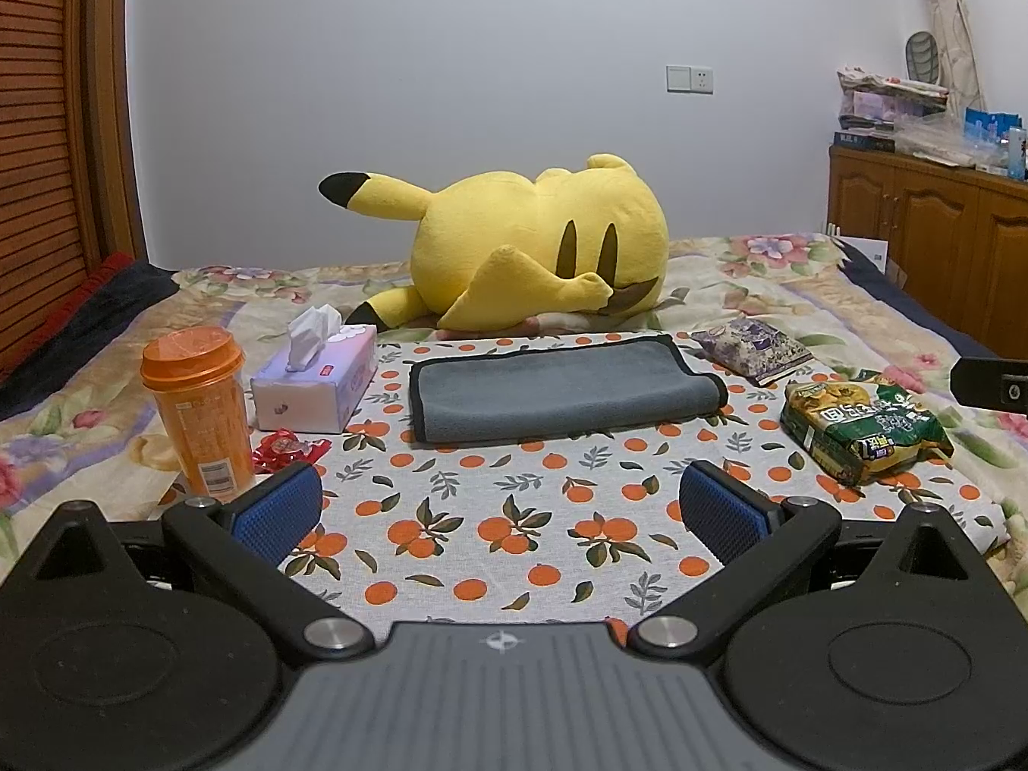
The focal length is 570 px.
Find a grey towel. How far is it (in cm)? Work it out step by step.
Location: (561, 391)
Opposite edges: (409, 408), (716, 375)
Span in pixels = sqrt((716 - 409)**2 + (408 - 375)**2) = 309 px
True span ~ 30.3 cm
Depth = focal length * true span / span in pixels = 570 * 30.3 / 309 = 55.9 cm
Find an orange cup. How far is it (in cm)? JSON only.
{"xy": [200, 407], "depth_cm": 35.8}
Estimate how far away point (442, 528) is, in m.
0.389
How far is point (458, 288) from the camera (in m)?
0.784
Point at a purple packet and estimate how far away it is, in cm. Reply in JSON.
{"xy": [754, 346], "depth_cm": 61.2}
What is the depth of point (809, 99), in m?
1.735
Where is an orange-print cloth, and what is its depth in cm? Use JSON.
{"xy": [500, 539], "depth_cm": 37.6}
